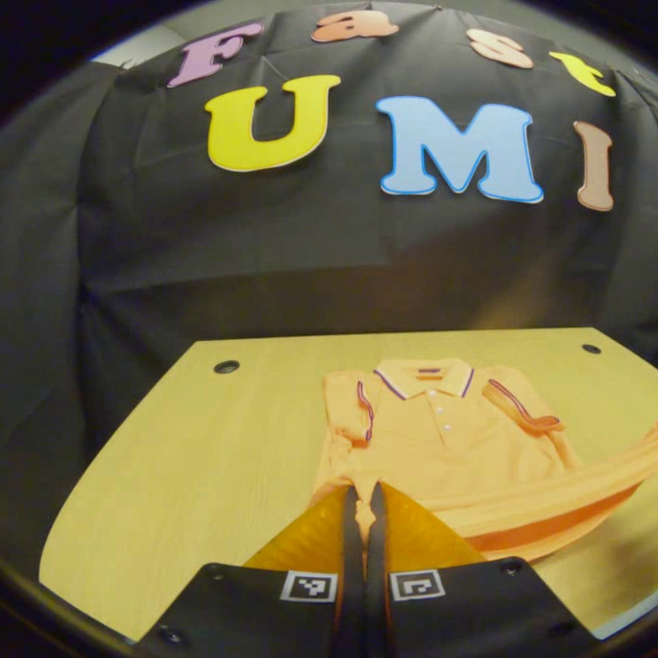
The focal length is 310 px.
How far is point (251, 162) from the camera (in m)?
0.550
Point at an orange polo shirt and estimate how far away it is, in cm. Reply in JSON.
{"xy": [445, 428], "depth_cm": 42.0}
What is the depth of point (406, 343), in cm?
69.8
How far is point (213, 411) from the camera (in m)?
0.463
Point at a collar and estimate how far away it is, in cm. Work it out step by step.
Pixel: (411, 377)
Endpoints: (383, 379), (472, 378)
Size in the image = sqrt((472 - 383)**2 + (379 - 378)**2) = 89 px
True size ~ 16.2 cm
Depth = focal length * true size / size in the image = 310 * 16.2 / 89 = 56.4 cm
